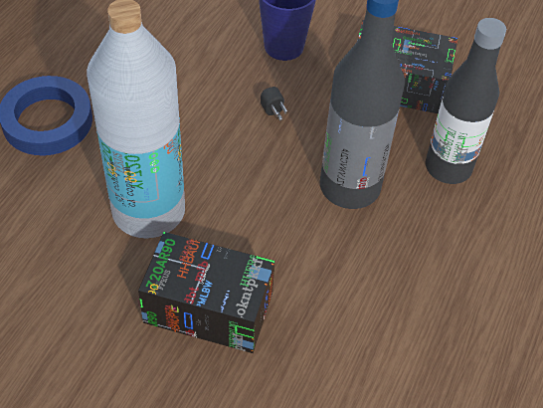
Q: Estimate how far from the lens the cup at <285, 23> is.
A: 45.9 inches
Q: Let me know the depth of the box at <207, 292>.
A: 36.5 inches
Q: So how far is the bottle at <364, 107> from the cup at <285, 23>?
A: 10.7 inches
